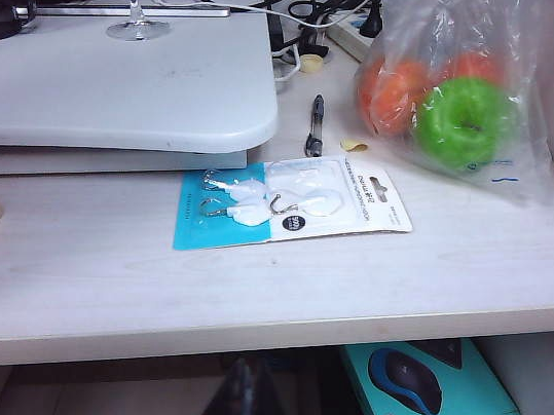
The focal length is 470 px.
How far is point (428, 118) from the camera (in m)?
0.39
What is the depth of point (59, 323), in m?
0.28
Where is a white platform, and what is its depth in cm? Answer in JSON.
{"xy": [78, 277], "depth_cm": 31.0}
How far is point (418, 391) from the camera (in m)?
0.52
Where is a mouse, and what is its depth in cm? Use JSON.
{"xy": [398, 375], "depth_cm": 53.1}
